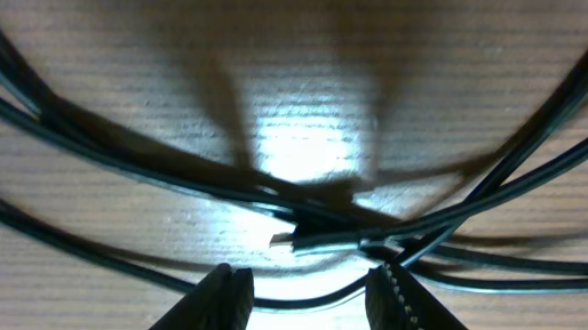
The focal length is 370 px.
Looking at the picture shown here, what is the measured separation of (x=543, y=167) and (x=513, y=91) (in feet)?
0.085

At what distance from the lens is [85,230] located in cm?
11.6

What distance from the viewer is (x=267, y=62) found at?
3.39 inches

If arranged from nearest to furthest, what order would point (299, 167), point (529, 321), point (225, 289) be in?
point (225, 289)
point (299, 167)
point (529, 321)

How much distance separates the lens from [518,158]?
9.8cm

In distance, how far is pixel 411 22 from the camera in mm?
81

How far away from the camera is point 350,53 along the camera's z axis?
0.085 m

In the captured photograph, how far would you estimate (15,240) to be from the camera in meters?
0.118

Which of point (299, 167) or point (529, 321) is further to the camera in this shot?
point (529, 321)

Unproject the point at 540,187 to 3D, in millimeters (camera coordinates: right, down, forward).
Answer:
(73, 7, 106)

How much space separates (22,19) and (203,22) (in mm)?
39

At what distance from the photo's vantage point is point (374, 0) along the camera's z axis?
78 mm

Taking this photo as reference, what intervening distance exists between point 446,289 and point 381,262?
0.033 m

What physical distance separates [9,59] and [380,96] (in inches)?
3.41

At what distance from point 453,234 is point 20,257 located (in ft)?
0.454

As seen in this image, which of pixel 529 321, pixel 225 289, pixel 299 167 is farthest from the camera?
pixel 529 321

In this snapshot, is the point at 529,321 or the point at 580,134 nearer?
the point at 580,134

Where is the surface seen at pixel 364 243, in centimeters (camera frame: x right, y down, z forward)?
(2.1, 2.4, 11.2)

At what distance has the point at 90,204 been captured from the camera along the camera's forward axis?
11.0 centimetres

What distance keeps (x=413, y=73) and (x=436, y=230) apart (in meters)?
0.049

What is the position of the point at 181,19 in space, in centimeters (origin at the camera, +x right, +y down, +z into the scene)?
(-2.4, -3.2, 8.1)

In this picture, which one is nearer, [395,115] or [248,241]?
[395,115]

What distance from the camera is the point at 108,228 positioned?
0.378ft
